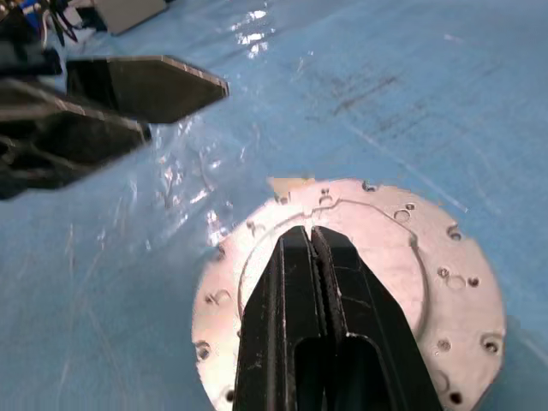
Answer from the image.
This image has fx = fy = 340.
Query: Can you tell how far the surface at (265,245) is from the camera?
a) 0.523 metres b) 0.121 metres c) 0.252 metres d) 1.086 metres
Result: b) 0.121 metres
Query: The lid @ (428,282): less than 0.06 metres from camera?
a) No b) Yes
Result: a) No
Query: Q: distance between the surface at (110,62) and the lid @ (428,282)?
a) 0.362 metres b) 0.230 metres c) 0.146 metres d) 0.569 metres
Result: c) 0.146 metres
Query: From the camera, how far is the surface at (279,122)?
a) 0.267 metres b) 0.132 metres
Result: a) 0.267 metres
